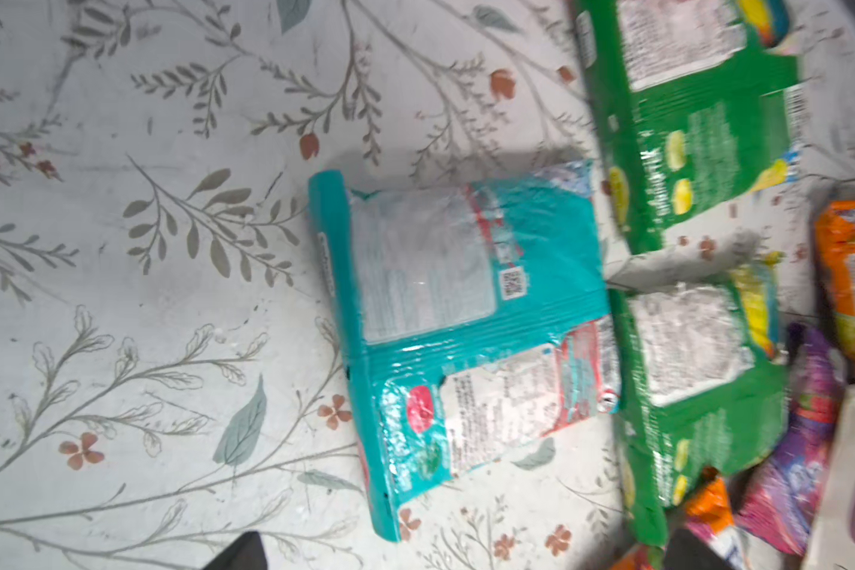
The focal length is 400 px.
Operator: In the camera image, which one lacks the other on its left side: the green packet at (697, 99) or the teal packet at (461, 273)?
Robot: the teal packet
Operator: An arrow drawn on the photo from the teal packet at (461, 273) to the green packet at (697, 99) points which way horizontally, right or left?
Robot: right
